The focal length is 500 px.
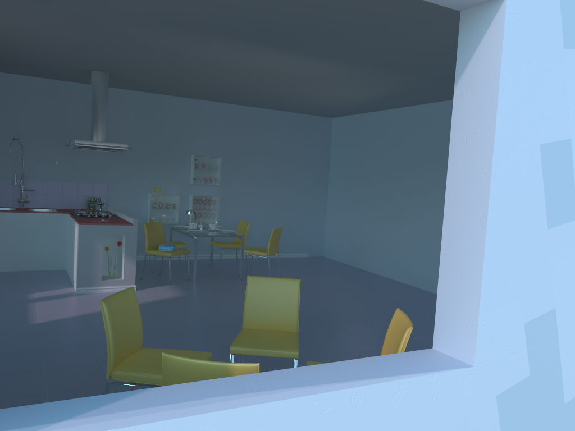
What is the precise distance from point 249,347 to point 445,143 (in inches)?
181

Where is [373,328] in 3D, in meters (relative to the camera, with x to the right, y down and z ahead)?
(0.81, 1.06, 4.67)

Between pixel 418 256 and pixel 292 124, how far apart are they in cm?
324

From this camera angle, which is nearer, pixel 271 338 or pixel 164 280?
pixel 271 338

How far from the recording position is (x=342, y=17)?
139 inches

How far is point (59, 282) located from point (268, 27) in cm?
382

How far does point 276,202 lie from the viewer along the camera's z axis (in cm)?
850

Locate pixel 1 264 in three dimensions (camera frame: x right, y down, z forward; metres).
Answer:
(-3.51, 0.60, 6.12)

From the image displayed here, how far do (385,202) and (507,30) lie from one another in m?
5.81

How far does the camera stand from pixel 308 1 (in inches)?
129

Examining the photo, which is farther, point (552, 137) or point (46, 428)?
point (552, 137)

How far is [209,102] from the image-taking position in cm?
779

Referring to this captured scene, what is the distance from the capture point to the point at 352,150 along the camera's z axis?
8274 mm

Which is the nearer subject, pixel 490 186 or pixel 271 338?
pixel 490 186

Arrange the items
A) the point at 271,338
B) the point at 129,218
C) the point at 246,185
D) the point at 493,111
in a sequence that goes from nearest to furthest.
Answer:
the point at 493,111
the point at 271,338
the point at 129,218
the point at 246,185

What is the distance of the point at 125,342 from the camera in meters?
2.51

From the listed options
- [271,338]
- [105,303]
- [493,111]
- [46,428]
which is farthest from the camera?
[271,338]

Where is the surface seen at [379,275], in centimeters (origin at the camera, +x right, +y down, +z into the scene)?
(138, 90, 744)

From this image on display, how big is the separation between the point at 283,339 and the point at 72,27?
10.5ft

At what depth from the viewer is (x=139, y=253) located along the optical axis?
7488 millimetres

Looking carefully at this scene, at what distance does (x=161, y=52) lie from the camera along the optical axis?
487 cm

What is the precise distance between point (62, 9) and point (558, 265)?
3.72 m

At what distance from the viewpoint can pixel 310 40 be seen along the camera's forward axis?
4.14 metres
